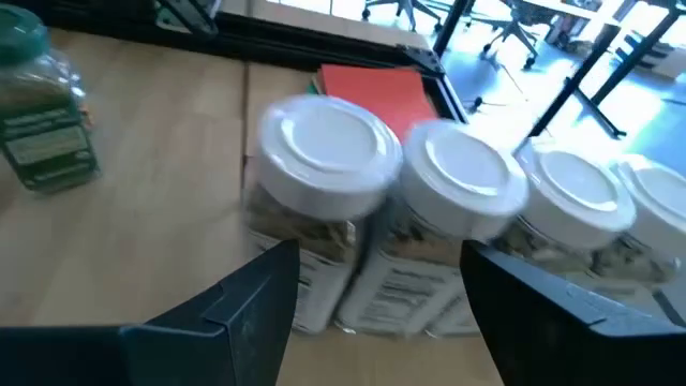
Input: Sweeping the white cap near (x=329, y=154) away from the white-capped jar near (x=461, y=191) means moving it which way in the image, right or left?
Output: left
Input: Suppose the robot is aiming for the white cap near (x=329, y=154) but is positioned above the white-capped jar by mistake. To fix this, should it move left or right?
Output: left
